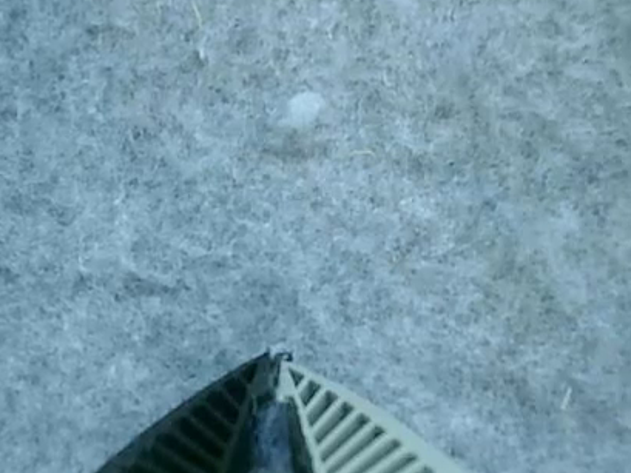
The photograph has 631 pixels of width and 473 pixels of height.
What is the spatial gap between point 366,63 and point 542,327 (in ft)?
0.196

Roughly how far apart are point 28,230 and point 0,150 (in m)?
0.018

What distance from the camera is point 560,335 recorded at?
127 millimetres

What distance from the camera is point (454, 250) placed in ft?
0.431

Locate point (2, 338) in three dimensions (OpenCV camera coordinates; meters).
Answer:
(-0.064, 0.021, 0.141)

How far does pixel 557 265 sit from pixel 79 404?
0.096 metres

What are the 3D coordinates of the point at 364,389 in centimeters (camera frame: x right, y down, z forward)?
(0.9, 2.9, 13.1)

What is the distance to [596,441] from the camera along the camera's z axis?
0.409ft

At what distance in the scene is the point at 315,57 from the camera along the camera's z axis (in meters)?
0.138

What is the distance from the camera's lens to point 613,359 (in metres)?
0.126

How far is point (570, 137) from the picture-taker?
13.1cm

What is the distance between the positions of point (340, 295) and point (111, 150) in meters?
0.055

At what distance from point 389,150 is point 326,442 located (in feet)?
0.191

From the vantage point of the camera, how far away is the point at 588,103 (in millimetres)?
131

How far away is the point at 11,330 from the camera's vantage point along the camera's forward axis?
141 mm

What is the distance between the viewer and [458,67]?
134 mm

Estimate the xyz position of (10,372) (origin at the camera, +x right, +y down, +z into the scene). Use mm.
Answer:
(-62, 28, 140)

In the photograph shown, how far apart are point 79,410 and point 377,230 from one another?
0.069 meters
